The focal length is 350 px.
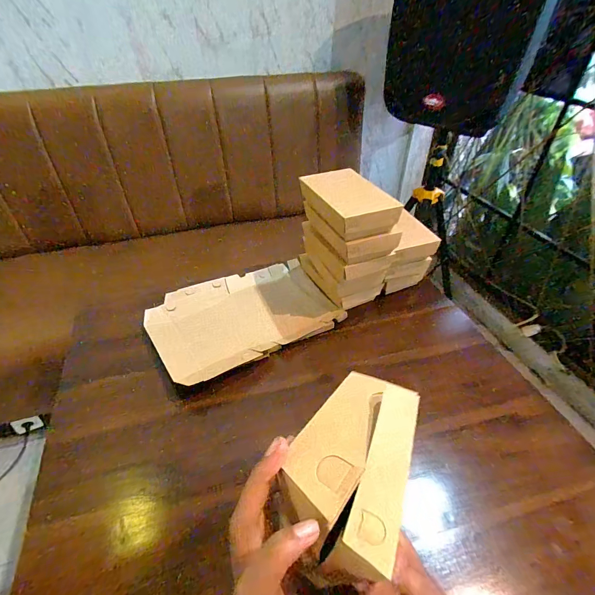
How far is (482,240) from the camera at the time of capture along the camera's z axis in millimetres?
1697

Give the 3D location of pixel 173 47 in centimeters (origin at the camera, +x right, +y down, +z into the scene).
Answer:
(-43.8, -88.3, 124.1)

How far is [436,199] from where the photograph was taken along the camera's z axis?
1.371 m

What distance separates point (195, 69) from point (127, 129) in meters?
0.340

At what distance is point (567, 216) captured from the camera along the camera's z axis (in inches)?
51.76

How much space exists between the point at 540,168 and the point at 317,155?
36.01 inches

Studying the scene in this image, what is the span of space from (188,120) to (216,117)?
0.338ft

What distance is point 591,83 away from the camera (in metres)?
1.188

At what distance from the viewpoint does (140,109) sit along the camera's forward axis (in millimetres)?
1197

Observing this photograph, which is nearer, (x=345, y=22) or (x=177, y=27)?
(x=177, y=27)

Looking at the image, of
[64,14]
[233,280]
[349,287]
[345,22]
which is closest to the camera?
[349,287]

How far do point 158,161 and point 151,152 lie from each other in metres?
0.034

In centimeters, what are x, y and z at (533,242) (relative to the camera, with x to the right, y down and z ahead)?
(92.1, -21.3, 137.1)

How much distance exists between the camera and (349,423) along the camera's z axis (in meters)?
0.233

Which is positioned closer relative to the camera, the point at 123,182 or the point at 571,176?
the point at 123,182

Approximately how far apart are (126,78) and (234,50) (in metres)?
0.402

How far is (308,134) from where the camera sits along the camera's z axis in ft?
4.655

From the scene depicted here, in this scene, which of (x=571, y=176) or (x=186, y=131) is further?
(x=571, y=176)

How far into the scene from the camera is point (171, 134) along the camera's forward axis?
125.8cm

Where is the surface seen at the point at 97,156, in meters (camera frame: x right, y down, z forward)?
(-0.662, -0.465, 1.161)

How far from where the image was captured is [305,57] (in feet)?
4.541

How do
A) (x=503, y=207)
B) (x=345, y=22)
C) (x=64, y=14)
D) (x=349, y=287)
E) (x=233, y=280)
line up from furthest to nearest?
(x=503, y=207) > (x=345, y=22) > (x=64, y=14) > (x=233, y=280) > (x=349, y=287)

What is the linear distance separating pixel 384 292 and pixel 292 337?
23.4cm
